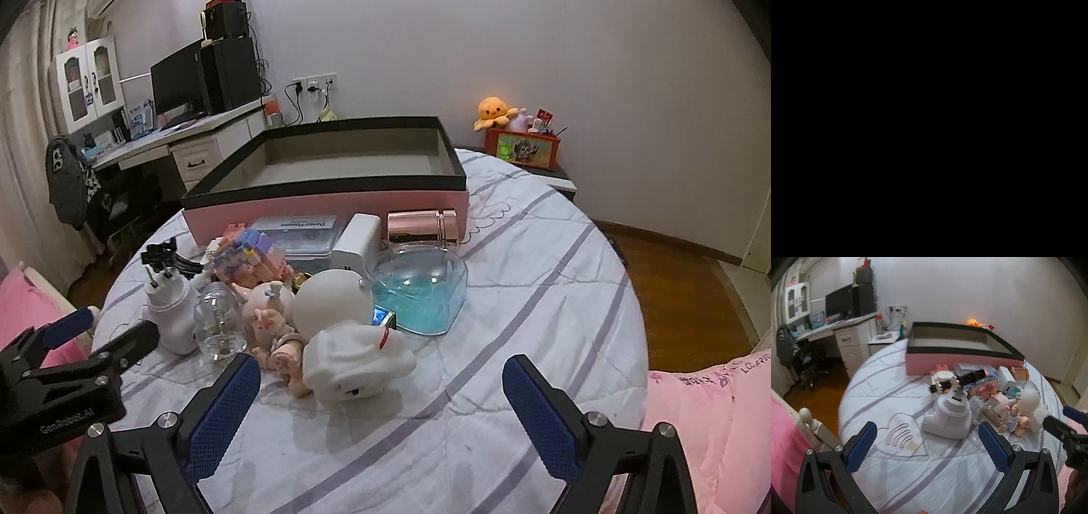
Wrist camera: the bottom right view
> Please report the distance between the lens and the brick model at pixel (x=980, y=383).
0.154 meters
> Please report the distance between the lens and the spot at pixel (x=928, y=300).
1.131 meters
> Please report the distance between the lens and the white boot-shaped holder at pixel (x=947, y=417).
0.124 meters
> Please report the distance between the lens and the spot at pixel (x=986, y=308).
1.102 meters
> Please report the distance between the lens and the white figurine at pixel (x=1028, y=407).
0.129 meters
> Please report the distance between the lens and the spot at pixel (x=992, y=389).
0.158 meters
